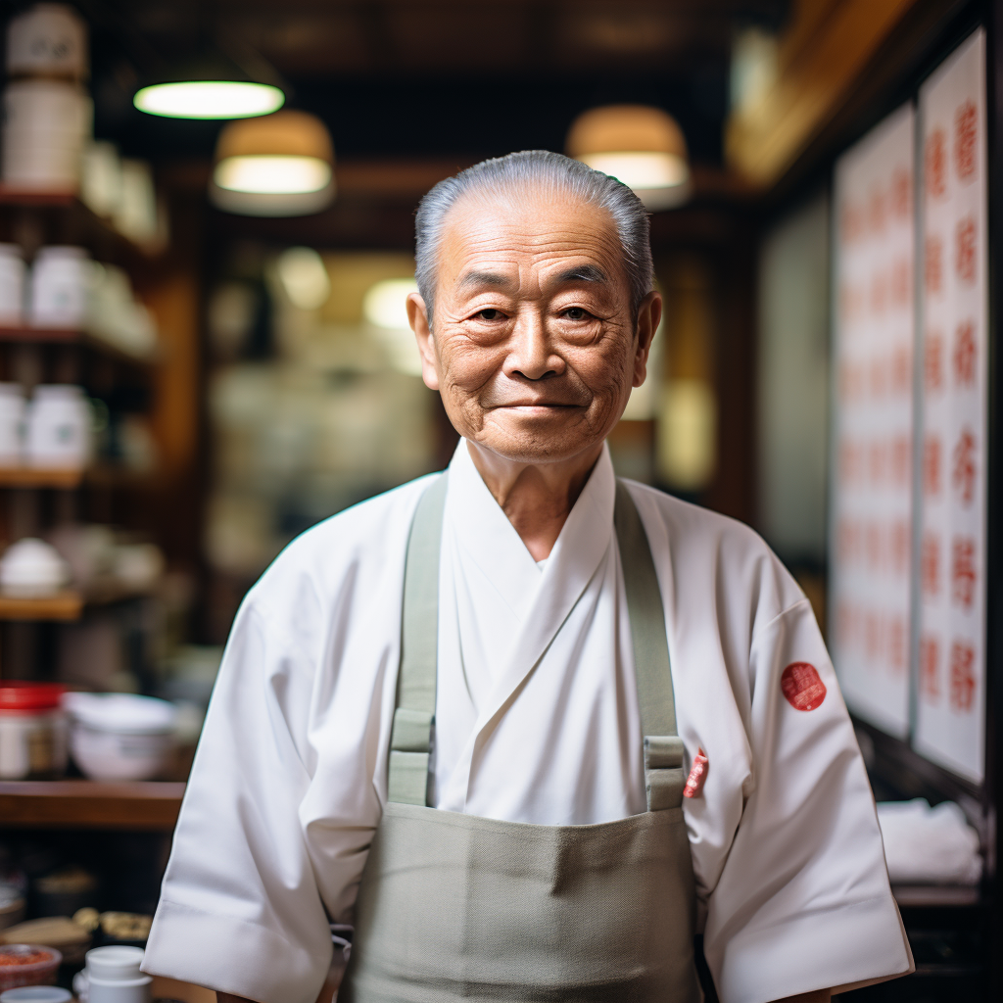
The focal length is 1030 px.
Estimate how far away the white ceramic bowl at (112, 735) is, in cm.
251.6
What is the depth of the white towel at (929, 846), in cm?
219.1
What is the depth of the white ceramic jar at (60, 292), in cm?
304.3
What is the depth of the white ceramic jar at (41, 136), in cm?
308.2
